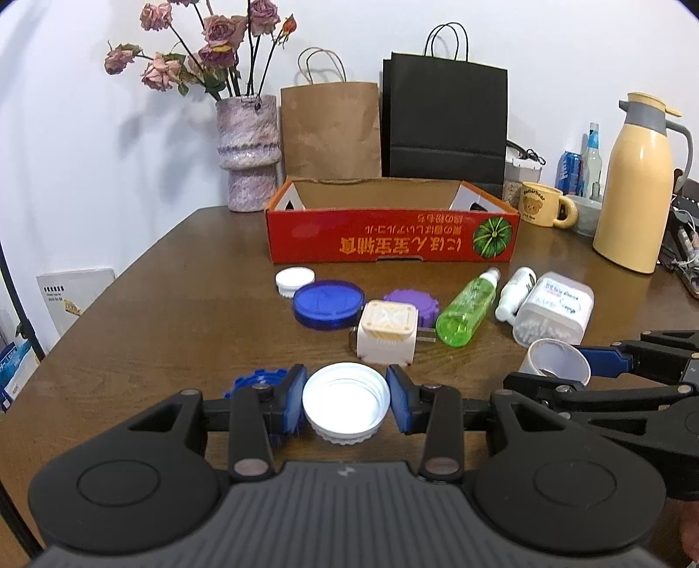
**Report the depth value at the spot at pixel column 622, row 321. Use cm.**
28.2

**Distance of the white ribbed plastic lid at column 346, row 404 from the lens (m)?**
0.134

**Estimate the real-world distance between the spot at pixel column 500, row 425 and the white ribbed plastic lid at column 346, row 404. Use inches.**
2.9

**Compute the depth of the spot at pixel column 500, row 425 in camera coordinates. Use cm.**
7.6

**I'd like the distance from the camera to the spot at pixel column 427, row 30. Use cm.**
55.0

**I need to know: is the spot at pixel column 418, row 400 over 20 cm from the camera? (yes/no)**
no

